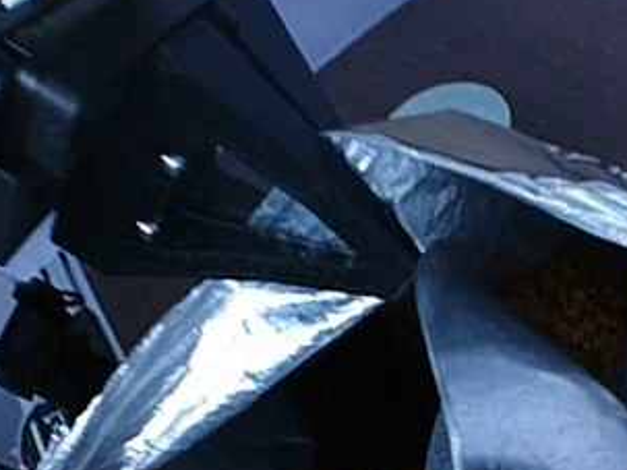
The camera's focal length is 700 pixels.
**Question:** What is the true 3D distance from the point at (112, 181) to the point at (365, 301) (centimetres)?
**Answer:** 6.7 cm

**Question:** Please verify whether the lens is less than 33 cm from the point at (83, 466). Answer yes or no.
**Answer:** yes

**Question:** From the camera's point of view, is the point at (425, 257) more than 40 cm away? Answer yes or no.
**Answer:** no

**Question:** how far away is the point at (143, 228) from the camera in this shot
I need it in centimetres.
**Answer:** 16.2 cm

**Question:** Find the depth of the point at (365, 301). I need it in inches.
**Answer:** 6.8 in

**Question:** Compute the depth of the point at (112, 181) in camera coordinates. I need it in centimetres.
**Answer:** 15.3 cm

